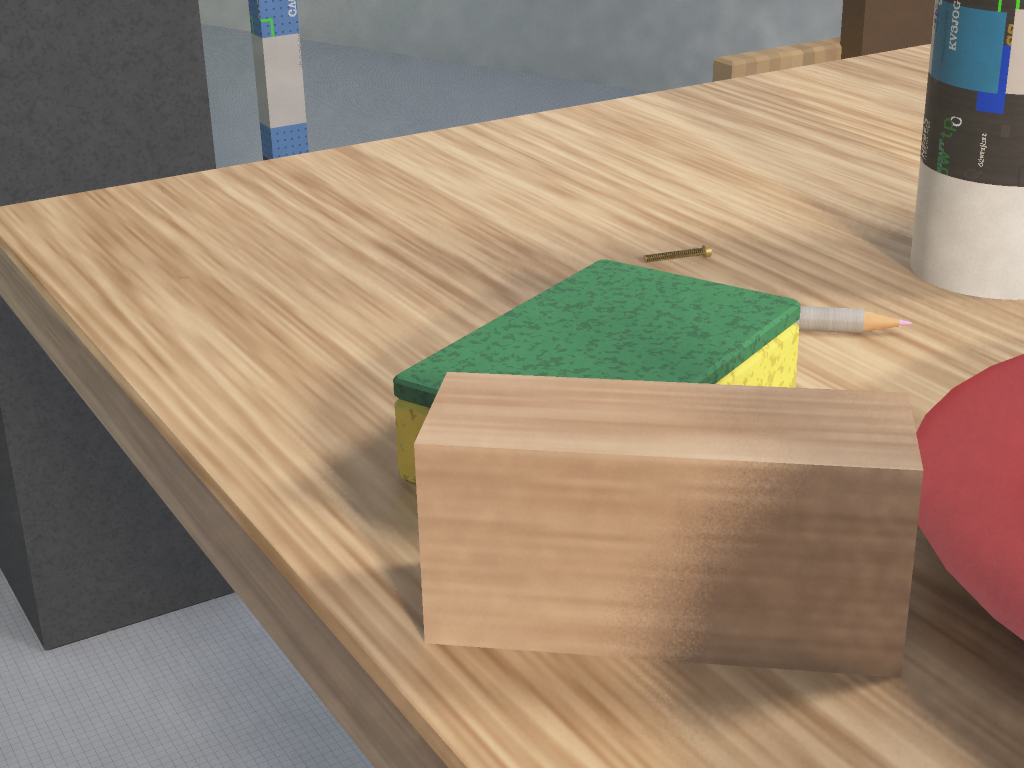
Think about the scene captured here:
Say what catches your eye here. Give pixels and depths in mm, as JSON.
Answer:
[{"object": "block", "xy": [669, 521], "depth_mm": 314}]

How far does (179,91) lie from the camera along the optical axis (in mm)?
1357

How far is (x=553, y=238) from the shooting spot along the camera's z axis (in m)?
0.580

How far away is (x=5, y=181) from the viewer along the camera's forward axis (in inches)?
51.43

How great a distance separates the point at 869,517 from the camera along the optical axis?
30.7 cm

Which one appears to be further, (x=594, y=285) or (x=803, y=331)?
(x=803, y=331)

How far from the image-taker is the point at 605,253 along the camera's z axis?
0.564 m

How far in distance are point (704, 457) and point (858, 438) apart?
0.034m

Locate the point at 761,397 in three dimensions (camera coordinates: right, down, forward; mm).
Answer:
(55, 3, 332)

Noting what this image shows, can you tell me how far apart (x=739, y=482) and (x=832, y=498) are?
1.9cm

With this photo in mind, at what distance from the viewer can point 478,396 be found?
1.102 feet

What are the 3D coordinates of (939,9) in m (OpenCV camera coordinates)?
(0.142, -0.124, 0.500)

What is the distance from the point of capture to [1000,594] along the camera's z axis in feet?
1.044

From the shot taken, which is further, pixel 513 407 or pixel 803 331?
pixel 803 331

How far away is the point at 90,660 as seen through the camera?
1479mm

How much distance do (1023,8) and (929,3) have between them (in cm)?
139.4

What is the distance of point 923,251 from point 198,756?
0.992 meters

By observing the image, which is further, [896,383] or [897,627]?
[896,383]
